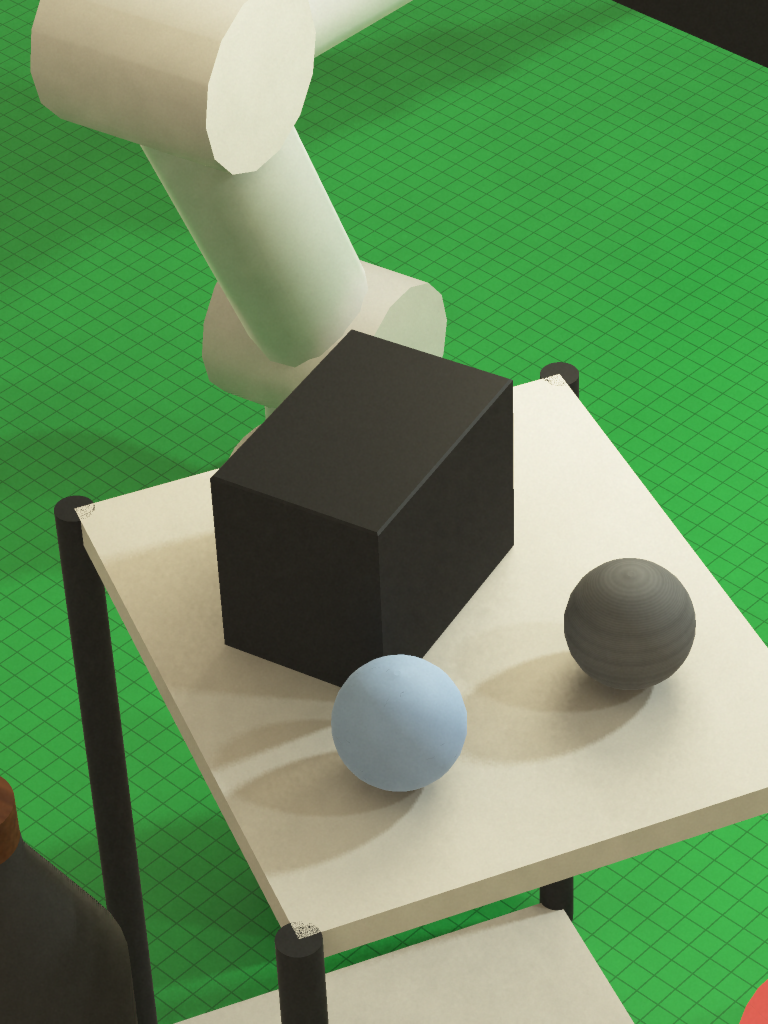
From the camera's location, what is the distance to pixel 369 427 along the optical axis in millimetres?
984

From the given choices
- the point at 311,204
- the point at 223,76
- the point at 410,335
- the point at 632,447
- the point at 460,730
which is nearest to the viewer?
the point at 460,730

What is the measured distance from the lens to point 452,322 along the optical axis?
64.84 inches

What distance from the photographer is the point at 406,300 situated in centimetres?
141.4

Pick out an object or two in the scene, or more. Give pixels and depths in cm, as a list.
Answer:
- box (364, 509): 95.3 cm

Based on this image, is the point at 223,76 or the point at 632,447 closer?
the point at 223,76

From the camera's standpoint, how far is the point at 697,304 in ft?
5.421

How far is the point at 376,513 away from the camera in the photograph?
95.1cm

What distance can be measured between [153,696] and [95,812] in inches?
10.39

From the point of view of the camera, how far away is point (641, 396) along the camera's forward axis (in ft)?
5.221

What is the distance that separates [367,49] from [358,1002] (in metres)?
0.777

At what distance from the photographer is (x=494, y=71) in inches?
72.55

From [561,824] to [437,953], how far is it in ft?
1.147

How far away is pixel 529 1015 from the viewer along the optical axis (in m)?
1.255

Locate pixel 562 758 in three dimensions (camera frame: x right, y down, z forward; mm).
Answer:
(57, 79, 969)

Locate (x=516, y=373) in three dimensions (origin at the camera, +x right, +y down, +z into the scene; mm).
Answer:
(70, -73, 1610)

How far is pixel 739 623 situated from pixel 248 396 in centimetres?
48.5
